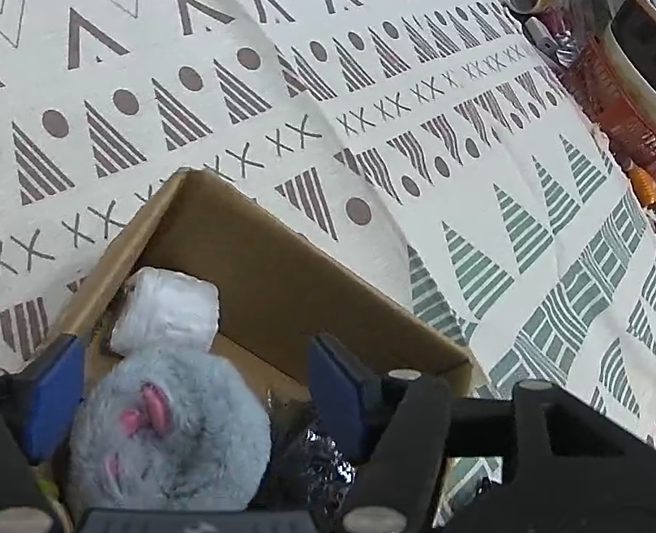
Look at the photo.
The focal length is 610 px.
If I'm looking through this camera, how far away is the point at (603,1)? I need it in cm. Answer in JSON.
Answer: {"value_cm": 70.8}
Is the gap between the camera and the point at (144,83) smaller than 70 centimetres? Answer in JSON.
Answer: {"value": true}
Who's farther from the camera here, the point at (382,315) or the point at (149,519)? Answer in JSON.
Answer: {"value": "point at (382,315)"}
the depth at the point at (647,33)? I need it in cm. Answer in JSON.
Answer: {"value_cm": 58.7}
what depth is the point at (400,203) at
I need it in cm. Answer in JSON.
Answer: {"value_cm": 41.8}
